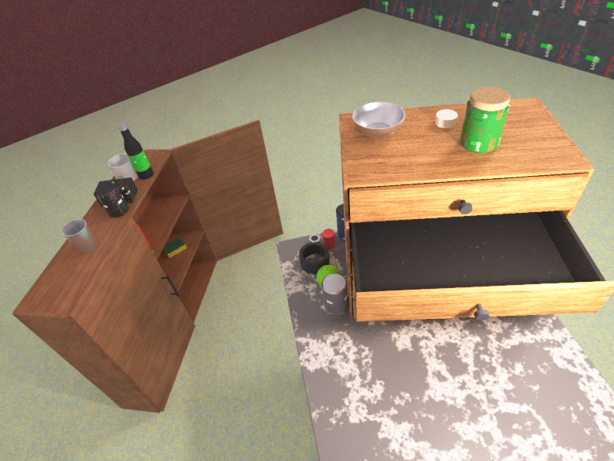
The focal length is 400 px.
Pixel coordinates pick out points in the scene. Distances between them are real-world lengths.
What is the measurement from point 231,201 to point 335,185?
83.0cm

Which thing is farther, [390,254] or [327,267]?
[327,267]

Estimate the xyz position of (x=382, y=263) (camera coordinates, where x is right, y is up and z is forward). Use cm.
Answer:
(17.6, -7.6, 92.8)

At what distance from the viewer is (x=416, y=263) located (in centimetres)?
91.8

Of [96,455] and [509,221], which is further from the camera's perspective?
[96,455]

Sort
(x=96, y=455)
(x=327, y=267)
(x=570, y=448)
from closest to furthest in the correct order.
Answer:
(x=570, y=448) < (x=327, y=267) < (x=96, y=455)

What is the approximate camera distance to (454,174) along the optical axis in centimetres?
82.1

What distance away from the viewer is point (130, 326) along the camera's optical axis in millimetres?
1452

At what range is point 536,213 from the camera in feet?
3.234

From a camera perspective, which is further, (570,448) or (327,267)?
(327,267)

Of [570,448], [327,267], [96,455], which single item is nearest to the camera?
[570,448]

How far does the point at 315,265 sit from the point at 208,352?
89.4 cm

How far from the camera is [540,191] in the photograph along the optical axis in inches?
32.17

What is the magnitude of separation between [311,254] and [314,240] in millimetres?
51

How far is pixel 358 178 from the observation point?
0.842 metres

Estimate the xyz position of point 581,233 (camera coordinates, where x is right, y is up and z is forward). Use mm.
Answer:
(1469, -18, 2136)

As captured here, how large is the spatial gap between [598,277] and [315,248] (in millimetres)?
794

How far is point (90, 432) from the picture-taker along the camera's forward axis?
1671 millimetres

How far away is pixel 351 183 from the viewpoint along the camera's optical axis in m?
0.834

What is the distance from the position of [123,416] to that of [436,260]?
1521 millimetres

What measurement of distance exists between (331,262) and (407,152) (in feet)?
1.817

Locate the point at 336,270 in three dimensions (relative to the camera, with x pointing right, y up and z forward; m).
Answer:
(0.092, -0.123, 1.246)

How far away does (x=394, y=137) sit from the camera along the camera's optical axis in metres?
0.932
